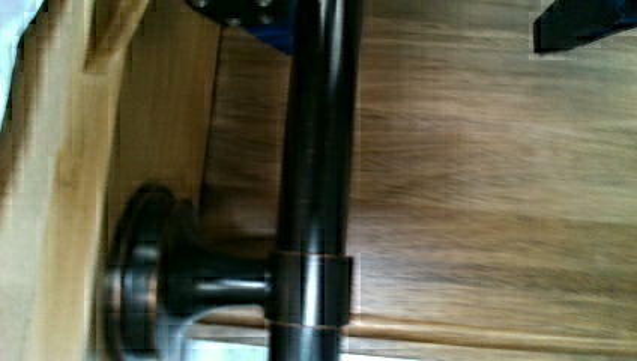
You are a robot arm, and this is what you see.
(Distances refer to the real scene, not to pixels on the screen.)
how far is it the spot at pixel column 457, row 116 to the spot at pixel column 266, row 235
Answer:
The distance is about 10.1 cm.
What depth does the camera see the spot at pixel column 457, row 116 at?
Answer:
Estimated at 21.1 cm.
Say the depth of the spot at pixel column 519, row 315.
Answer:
About 20.0 cm.
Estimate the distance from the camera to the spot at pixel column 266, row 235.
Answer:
About 20.0 cm from the camera.
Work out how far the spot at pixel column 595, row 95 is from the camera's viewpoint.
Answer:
Close to 21.5 cm.
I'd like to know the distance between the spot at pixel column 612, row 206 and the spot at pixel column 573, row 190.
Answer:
My estimate is 1.9 cm.
